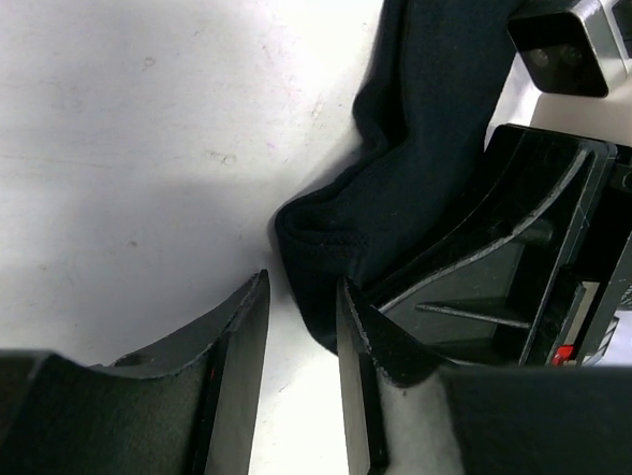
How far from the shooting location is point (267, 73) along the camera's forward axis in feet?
0.41

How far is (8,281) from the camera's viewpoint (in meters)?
0.10

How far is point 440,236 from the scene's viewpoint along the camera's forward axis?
0.18 m

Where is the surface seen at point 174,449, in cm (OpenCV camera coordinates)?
(-2.0, 3.0, 6.0)

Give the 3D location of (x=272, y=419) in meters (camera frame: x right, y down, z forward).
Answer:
(-0.020, 0.081, 0.188)

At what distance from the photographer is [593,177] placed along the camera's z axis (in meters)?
0.15

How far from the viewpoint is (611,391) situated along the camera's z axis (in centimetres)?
3.2

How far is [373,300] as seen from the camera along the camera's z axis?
169 mm

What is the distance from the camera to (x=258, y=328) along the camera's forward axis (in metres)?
0.12

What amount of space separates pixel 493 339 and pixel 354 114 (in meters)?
0.12

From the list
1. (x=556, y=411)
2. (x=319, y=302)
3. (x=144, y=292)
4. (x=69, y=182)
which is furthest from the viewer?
(x=319, y=302)

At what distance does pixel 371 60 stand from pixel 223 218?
0.08 m

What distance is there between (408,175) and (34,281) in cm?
13.0

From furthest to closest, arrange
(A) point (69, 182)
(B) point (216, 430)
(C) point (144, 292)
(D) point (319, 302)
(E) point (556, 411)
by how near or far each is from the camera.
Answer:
1. (D) point (319, 302)
2. (C) point (144, 292)
3. (A) point (69, 182)
4. (B) point (216, 430)
5. (E) point (556, 411)

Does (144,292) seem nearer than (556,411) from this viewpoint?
No

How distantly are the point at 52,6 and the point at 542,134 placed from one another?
0.16m

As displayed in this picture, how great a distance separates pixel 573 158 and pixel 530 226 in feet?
0.09

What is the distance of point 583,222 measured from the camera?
6.26 inches

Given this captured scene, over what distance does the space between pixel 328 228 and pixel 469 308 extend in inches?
2.84

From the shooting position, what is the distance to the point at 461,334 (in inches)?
7.25

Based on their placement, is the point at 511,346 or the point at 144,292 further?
the point at 511,346

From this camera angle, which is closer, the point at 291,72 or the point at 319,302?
the point at 291,72

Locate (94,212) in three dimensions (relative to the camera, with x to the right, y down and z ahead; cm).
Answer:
(-5.7, -0.7, 10.8)
